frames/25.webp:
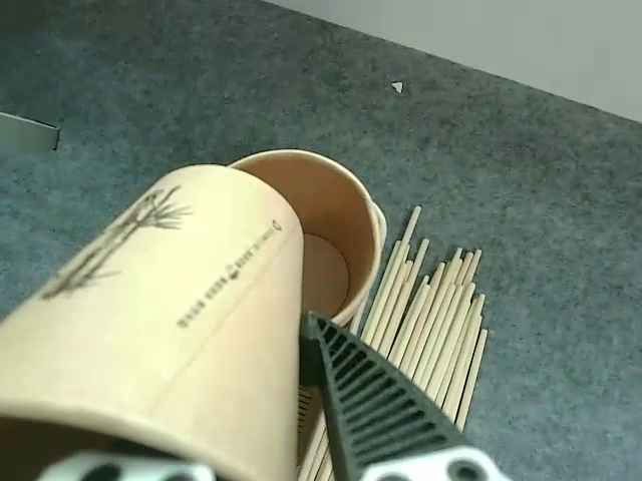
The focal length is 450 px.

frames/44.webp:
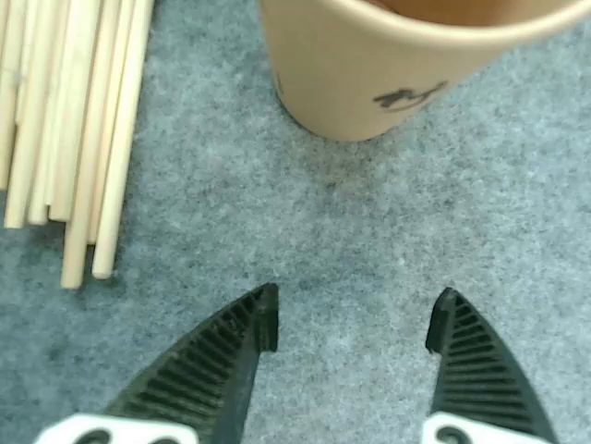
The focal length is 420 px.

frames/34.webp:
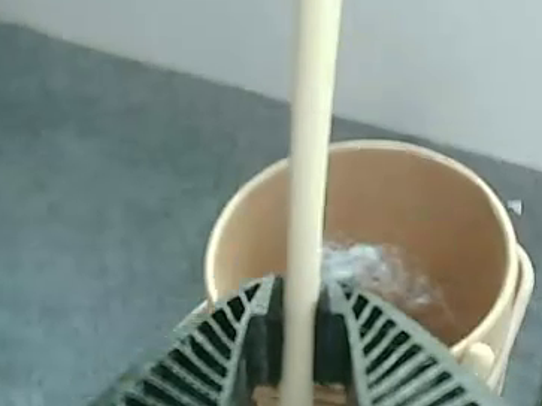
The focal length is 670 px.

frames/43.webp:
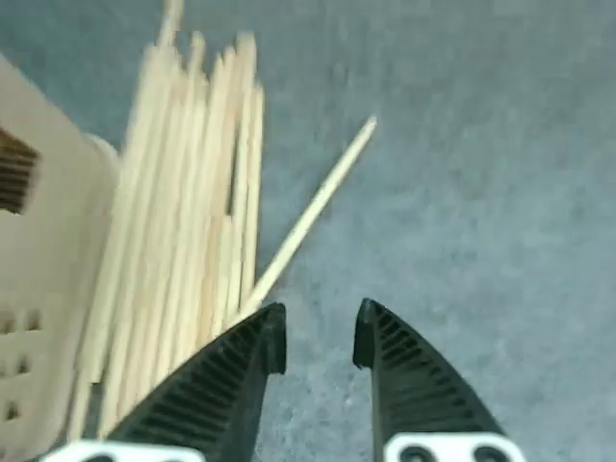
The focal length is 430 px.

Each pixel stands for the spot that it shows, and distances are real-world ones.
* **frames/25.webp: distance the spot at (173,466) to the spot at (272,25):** 47.5 centimetres
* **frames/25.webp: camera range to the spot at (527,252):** 37.0 centimetres
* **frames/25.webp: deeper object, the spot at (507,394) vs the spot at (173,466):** the spot at (507,394)
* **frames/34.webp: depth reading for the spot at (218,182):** 47.7 centimetres
